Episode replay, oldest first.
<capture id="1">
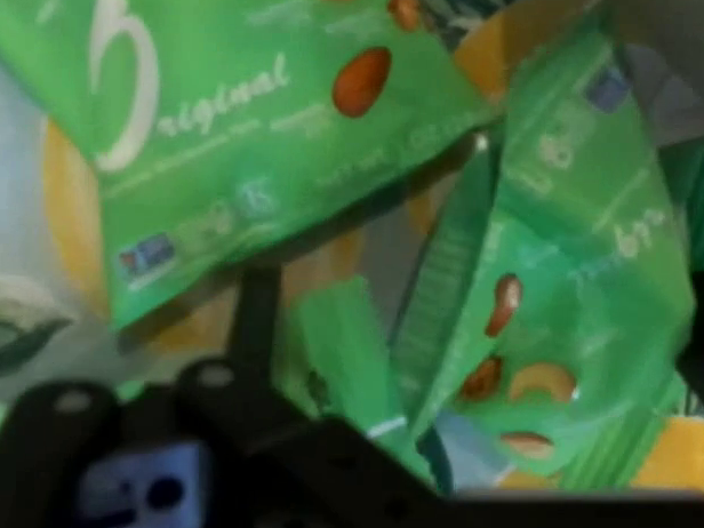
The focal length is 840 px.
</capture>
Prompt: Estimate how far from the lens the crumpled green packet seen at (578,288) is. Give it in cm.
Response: 15.3 cm

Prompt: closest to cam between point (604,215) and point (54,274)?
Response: point (604,215)

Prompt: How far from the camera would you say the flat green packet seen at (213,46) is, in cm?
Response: 15.1 cm

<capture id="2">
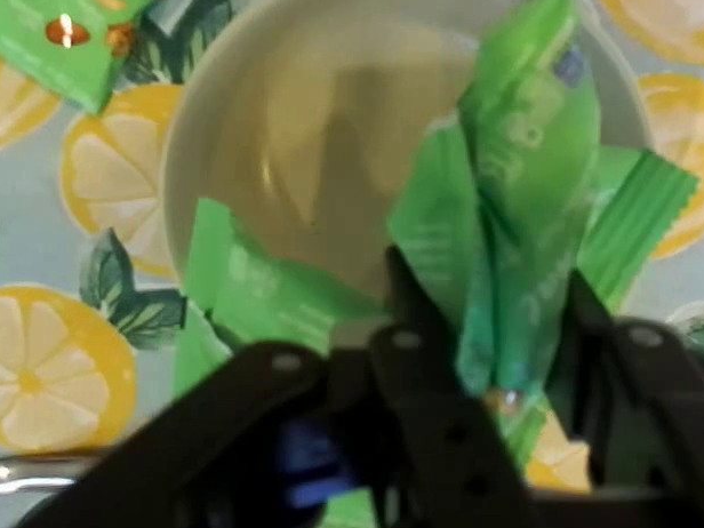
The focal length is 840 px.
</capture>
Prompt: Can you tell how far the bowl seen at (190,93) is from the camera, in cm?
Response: 24.3 cm

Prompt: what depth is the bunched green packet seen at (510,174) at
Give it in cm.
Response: 14.4 cm

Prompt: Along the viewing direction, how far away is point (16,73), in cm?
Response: 29.4 cm

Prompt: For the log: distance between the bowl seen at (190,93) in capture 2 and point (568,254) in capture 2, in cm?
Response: 13.8 cm

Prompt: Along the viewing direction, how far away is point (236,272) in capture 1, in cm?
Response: 17.8 cm

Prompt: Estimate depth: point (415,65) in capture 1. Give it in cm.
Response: 16.0 cm

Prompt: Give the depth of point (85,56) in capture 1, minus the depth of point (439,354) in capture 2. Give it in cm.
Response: 2.6 cm

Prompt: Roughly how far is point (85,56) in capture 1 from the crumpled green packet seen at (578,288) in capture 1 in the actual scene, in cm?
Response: 10.0 cm

